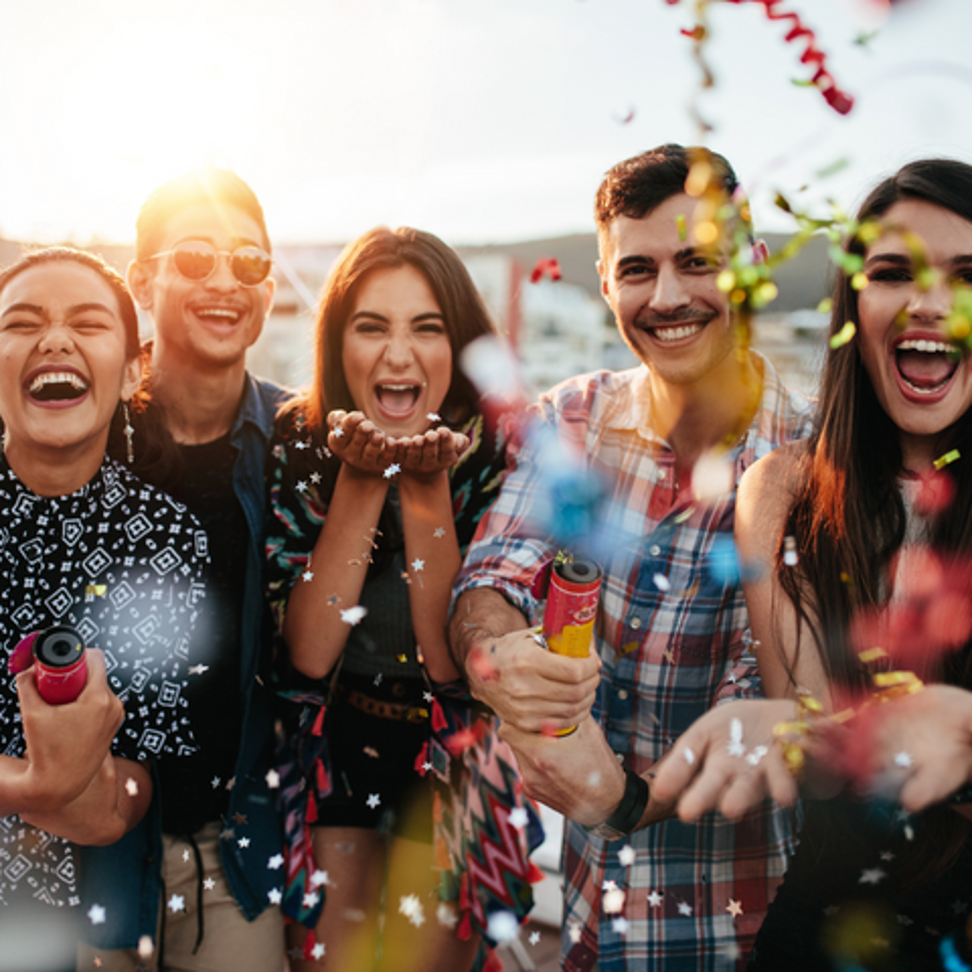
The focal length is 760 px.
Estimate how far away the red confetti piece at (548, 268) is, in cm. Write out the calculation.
Edge pixels: (529, 275), (562, 275)
Actual size ≈ 9.8 cm
Size in the image = 562 − 529 = 33 px
Distance = focal length × actual size ÷ size in the image = 760 × 9.8 ÷ 33 = 225.7 cm
